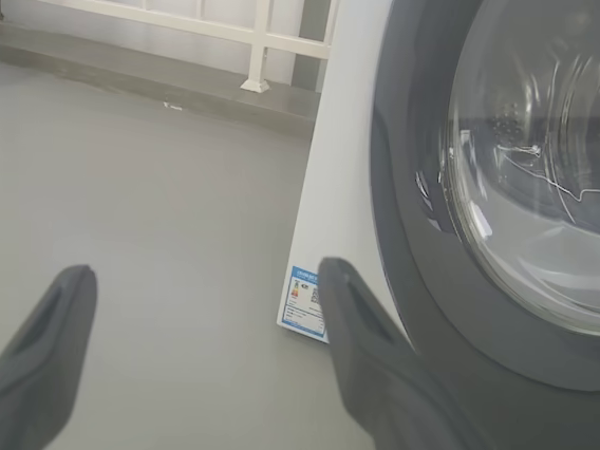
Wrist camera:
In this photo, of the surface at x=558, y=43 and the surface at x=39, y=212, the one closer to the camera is the surface at x=558, y=43.
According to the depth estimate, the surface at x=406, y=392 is 77 millimeters from the camera.
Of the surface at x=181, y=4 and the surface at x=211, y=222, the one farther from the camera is the surface at x=181, y=4.
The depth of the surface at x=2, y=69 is 1654 millimeters.
